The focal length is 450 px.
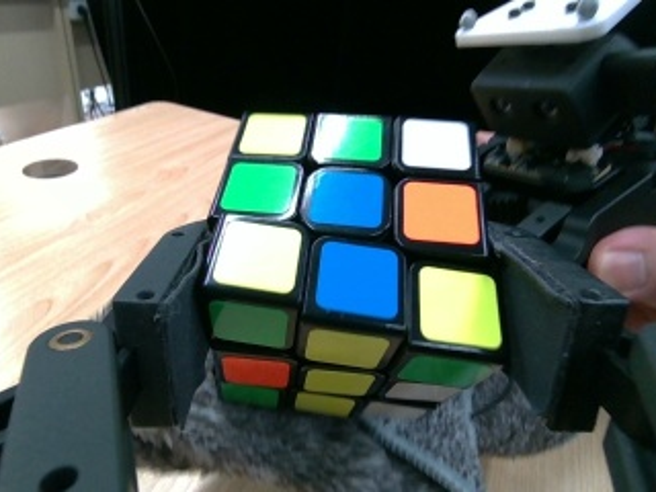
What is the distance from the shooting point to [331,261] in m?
0.09

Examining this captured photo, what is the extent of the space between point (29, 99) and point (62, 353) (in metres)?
1.89

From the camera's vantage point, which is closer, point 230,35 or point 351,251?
point 351,251

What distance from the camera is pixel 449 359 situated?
3.29 inches

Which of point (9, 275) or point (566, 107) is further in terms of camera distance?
point (9, 275)

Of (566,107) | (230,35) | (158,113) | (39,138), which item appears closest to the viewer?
(566,107)

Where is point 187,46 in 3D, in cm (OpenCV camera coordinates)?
(-43.7, -62.3, 135.5)

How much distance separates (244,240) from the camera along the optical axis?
0.09m

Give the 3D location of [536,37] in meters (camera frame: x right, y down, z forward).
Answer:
(0.069, -0.070, 0.153)

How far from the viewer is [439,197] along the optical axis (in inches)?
3.84

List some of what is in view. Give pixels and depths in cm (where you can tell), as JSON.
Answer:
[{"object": "scrambled colour cube", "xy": [357, 277], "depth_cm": 8.7}, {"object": "cloth", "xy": [326, 454]}]

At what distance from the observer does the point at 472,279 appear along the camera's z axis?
0.09 meters

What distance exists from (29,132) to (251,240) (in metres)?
2.11

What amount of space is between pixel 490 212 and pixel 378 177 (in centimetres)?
11.0

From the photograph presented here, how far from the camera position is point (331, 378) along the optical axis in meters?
0.11

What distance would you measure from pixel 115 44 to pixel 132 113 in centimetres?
102.1

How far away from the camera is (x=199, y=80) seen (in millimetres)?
1395

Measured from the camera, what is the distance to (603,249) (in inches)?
5.55
